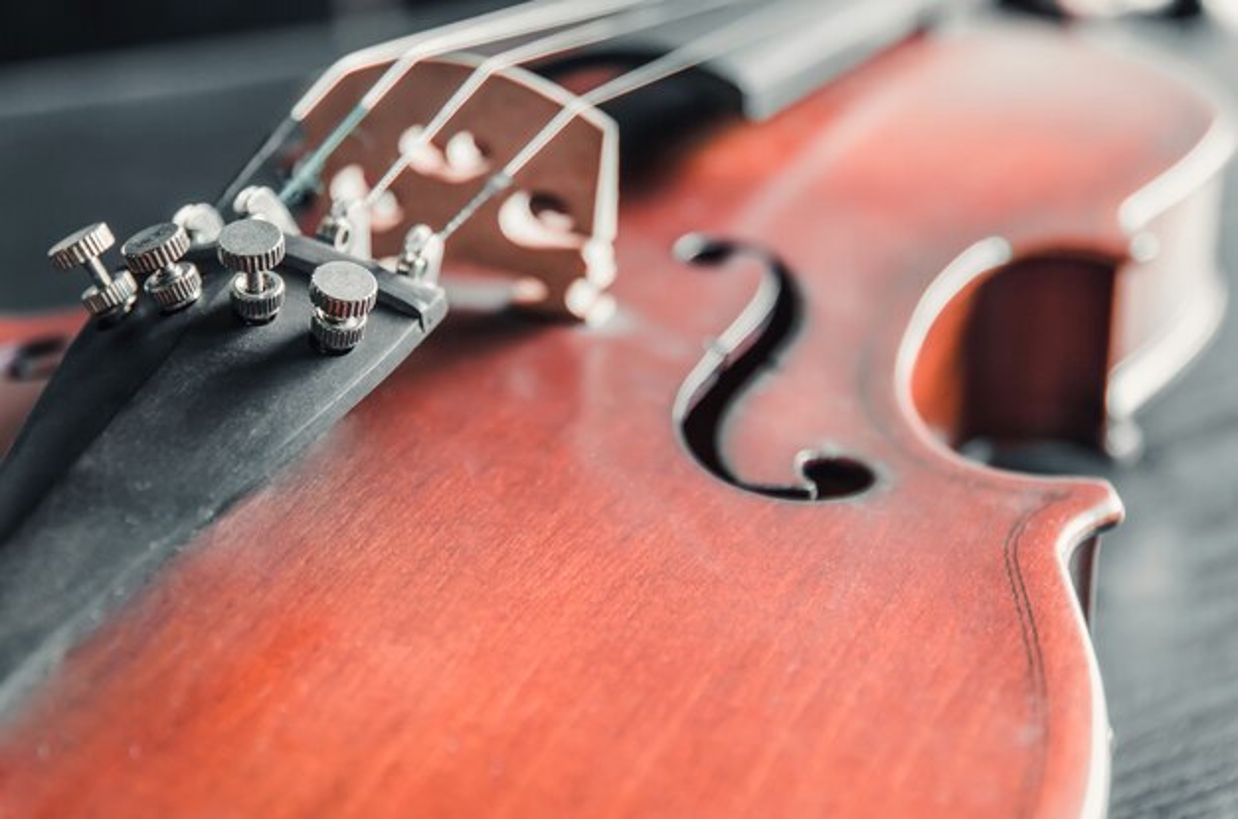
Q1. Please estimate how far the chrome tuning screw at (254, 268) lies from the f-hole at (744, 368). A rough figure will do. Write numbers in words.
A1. seven centimetres

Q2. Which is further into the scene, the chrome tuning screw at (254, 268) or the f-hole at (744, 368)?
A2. the f-hole

